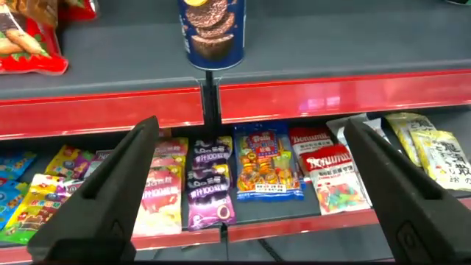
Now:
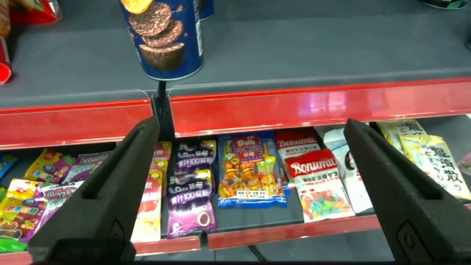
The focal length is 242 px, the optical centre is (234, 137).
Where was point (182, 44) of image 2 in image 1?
[232, 35]
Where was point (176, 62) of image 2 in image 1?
[224, 53]
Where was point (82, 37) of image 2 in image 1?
[124, 32]
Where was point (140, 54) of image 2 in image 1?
[190, 45]
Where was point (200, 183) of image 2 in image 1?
[218, 178]
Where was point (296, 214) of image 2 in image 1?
[312, 207]
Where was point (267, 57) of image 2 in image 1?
[303, 49]
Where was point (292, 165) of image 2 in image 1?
[308, 160]
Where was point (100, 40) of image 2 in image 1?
[141, 34]
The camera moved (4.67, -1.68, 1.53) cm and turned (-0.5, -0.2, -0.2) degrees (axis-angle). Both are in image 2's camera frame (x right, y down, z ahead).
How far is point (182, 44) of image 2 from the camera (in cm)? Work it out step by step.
Same point in image 1: (232, 35)
Lens distortion: small
Without the rotation = (232, 35) rotated by (0.5, 0.2, 0.2) degrees = (233, 33)
Parallax in x = 233 - 182 = 51 px
Pixels from centre = 233 - 234 = -1 px
Depth = (focal length × move right - pixels from centre × move ahead) / parallax = (242 × 4.67 - (-1) × 1.53) / 51 = (1130.14 - (-1.53)) / 51 = 1131.67 / 51 = 22.2 cm
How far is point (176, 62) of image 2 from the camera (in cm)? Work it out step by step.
Same point in image 1: (224, 53)
Lens distortion: small
Without the rotation = (224, 53) rotated by (0.5, 0.2, 0.2) degrees = (225, 51)
Parallax in x = 225 - 176 = 49 px
Pixels from centre = 225 - 234 = -9 px
Depth = (focal length × move right - pixels from centre × move ahead) / parallax = (242 × 4.67 - (-9) × 1.53) / 49 = (1130.14 - (-13.77)) / 49 = 1143.91 / 49 = 23.3 cm
